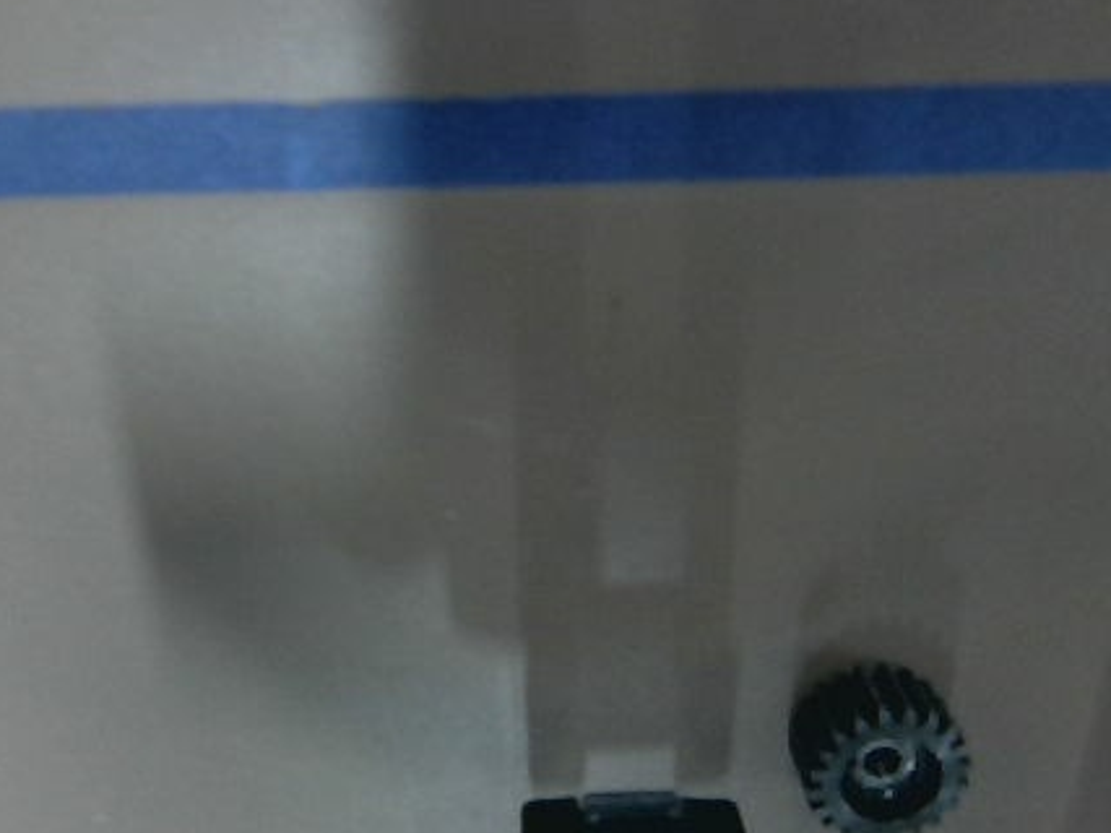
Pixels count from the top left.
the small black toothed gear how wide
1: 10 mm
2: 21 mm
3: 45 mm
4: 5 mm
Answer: 2
